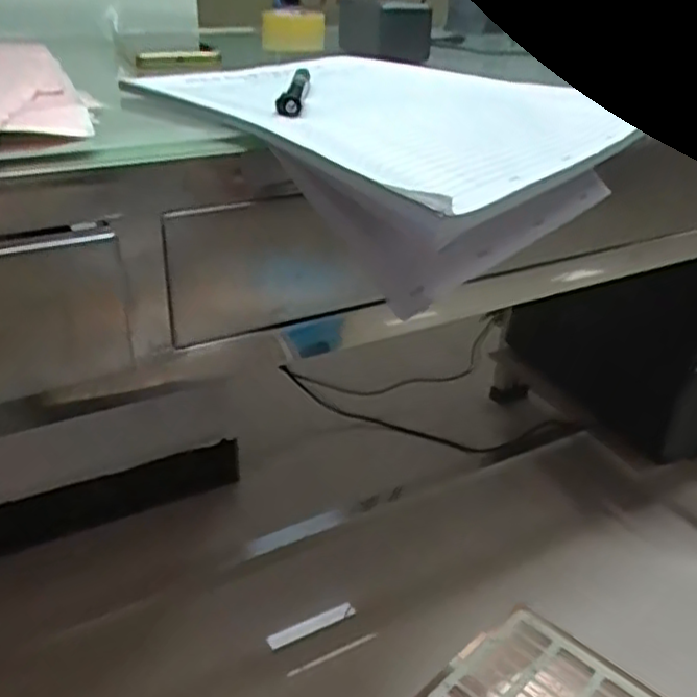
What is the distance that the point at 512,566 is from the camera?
1.115 m

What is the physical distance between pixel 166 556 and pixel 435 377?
0.701 metres

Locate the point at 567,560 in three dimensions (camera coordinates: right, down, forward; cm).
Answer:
(34.3, 33.3, 113.3)

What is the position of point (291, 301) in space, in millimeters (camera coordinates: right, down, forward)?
(-37, -31, 472)

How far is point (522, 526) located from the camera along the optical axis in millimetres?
1144

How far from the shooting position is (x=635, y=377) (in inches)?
44.01

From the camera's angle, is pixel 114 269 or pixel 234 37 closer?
pixel 114 269

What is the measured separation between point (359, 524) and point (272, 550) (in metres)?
0.140

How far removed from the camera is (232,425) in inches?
49.72

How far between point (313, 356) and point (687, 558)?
2.302 feet

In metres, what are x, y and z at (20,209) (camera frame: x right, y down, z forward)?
(-0.165, -0.070, 0.362)

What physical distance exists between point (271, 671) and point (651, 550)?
622mm

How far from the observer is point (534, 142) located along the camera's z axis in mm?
417

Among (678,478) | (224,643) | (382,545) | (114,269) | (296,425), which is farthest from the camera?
(296,425)

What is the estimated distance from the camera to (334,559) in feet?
3.383

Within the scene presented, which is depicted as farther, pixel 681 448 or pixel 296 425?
pixel 296 425

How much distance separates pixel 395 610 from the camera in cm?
103.3

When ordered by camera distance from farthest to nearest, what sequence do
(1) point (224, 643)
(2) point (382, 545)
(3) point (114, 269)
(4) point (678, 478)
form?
(4) point (678, 478) > (2) point (382, 545) > (1) point (224, 643) > (3) point (114, 269)

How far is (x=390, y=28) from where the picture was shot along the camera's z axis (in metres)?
0.679

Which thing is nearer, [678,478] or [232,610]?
[232,610]

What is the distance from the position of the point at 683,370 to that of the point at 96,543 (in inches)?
35.66

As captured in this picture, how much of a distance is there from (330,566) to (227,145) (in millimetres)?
744

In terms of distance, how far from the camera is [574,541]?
3.768ft
